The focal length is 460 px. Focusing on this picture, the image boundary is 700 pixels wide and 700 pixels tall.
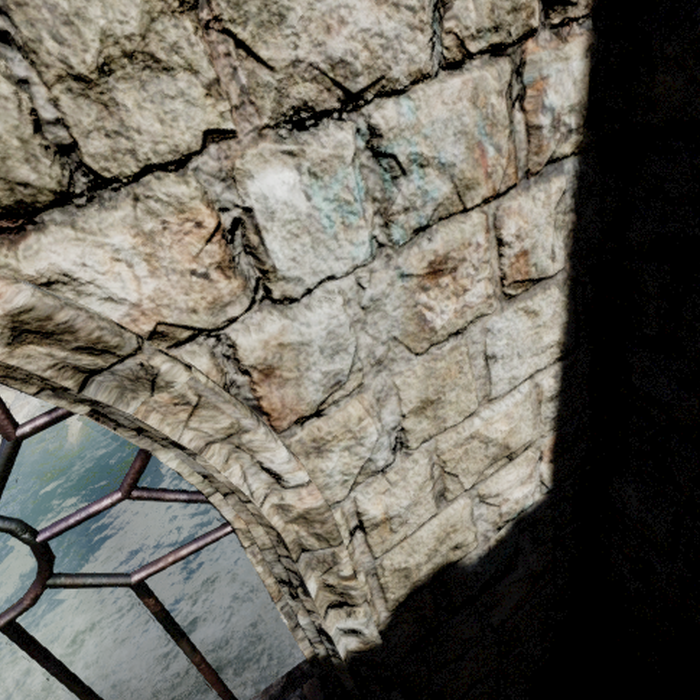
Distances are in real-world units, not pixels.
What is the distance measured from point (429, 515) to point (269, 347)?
1.16 metres

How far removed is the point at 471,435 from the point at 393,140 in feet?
4.03

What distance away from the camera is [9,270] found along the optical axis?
3.16ft

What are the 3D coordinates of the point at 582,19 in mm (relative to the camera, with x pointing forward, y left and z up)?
(1464, -736, 1047)

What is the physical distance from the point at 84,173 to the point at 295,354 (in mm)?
698

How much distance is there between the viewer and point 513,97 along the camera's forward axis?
1.44 metres

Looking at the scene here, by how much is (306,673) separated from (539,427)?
1.91m

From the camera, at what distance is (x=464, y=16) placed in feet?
4.14

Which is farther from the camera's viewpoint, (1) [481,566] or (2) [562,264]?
(1) [481,566]

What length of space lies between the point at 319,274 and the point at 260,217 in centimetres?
24

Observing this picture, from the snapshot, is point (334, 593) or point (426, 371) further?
point (334, 593)

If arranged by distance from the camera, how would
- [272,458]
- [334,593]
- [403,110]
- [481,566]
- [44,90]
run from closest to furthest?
1. [44,90]
2. [403,110]
3. [272,458]
4. [334,593]
5. [481,566]

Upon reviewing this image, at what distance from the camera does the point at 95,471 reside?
20.4 meters

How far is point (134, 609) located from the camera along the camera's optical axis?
14361mm

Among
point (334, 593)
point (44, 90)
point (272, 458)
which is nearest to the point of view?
point (44, 90)

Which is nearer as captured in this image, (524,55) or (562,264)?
(524,55)

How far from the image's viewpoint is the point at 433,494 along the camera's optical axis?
1.99m

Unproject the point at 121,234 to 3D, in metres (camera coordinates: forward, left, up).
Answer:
(1.04, 0.52, 0.26)

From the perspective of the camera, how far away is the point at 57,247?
3.25 feet

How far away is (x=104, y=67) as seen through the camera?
3.02 feet

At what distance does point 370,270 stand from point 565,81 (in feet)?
3.00

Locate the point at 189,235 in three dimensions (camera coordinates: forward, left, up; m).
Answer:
(1.12, 0.39, 0.28)

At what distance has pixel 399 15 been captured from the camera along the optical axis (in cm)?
117
